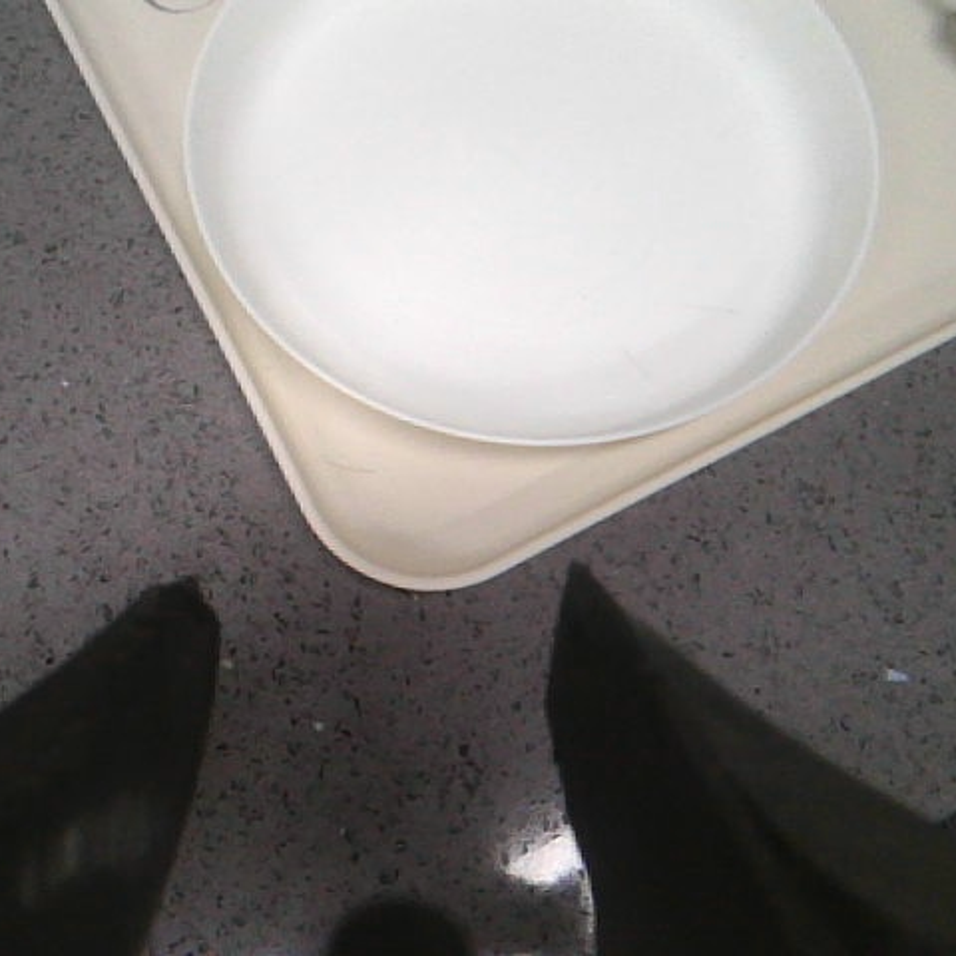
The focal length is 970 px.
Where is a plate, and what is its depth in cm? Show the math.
Position in the image: (544, 220)
Endpoints: (200, 222), (871, 222)
Apparent size = 871 − 200 = 671 px
Actual size ≈ 17.6 cm
Depth = focal length × actual size / apparent size = 970 × 17.6 / 671 = 25.4 cm
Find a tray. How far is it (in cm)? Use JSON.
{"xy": [425, 508], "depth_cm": 24.5}
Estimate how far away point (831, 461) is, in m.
0.250
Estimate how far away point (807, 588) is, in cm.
23.9
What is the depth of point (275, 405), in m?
0.252
